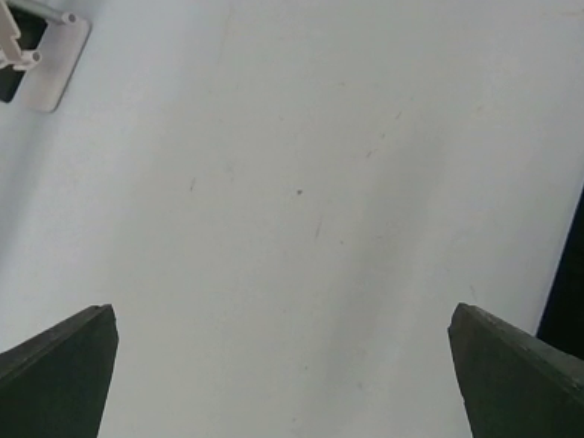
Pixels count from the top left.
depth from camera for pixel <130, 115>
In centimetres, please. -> 55.4 cm
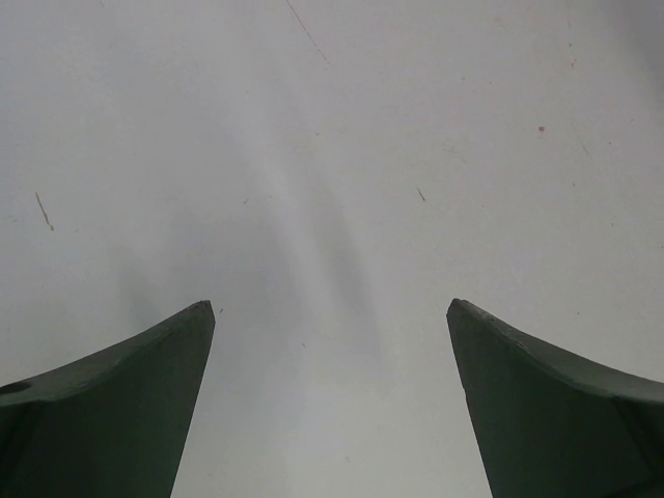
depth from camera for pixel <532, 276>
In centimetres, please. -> 29.2 cm
